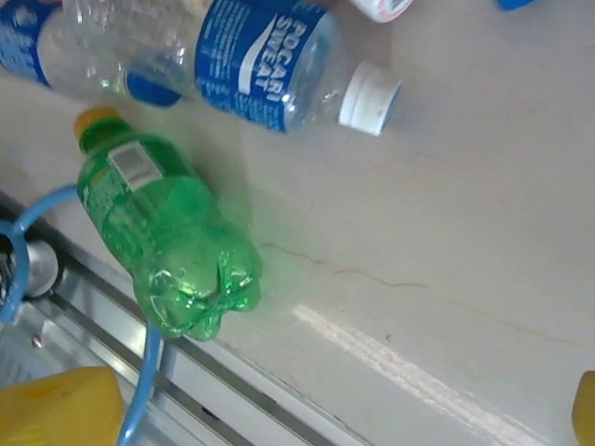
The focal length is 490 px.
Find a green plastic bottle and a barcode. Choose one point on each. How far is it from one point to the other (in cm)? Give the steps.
Green plastic bottle: at (192, 265), depth ≈ 22.3 cm
Barcode: at (133, 162), depth ≈ 25.2 cm
Gap in the image plane ≈ 6.4 cm
Depth gap = 25.2 − 22.3 = 2.9 cm
Straight-line distance = √(gap in the image plane² + depth gap²) = √(6.4² + 2.9²) = 7.0 cm
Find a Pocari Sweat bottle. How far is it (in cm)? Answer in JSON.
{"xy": [259, 48], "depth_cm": 20.7}
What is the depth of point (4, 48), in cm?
28.4
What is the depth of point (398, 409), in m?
0.241
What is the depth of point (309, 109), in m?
0.224
